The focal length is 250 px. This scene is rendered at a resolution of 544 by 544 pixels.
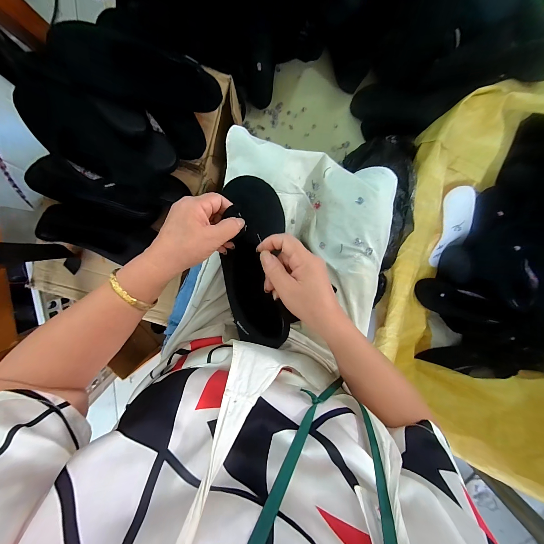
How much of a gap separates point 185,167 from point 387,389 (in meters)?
0.544

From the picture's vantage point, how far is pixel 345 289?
0.408 meters

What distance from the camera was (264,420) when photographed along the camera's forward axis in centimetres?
22.0

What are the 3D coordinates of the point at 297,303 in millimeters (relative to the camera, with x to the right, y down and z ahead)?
(30, 36, 285)

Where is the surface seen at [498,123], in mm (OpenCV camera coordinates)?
(557, -365, 606)

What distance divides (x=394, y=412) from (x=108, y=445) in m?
0.297

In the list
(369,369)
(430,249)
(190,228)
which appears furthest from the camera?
(430,249)

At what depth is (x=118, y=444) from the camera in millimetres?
174

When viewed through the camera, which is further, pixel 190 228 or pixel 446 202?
pixel 446 202

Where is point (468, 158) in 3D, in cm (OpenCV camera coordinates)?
(50.7, -29.3, 63.5)

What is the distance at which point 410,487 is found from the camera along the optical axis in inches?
7.86

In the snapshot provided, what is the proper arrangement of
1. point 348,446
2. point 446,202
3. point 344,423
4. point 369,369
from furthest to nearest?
1. point 446,202
2. point 369,369
3. point 344,423
4. point 348,446

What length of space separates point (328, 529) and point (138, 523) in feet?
0.416

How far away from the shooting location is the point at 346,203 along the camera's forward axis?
0.405 meters

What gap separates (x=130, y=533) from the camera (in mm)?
144

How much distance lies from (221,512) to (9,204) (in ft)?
3.316

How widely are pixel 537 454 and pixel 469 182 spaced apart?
730 mm

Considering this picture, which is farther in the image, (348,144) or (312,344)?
(348,144)

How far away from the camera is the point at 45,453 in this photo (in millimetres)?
185

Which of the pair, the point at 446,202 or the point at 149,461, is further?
the point at 446,202

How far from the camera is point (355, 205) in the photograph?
0.401 metres

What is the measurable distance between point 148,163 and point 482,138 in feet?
2.544

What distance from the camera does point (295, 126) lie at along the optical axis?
787 millimetres
